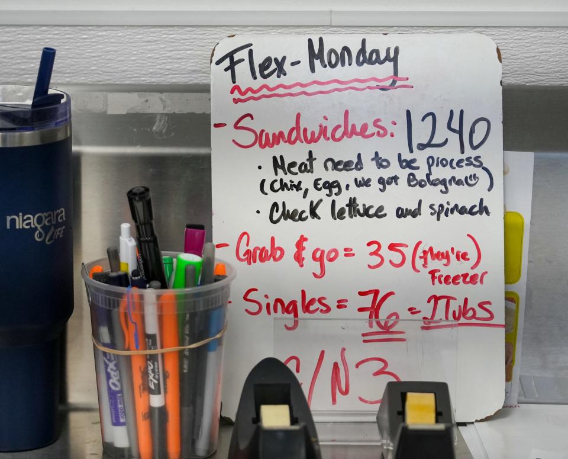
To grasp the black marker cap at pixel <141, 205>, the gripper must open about 1.6 cm.
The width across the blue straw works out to 1.0 cm.
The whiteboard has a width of 24.7 cm.
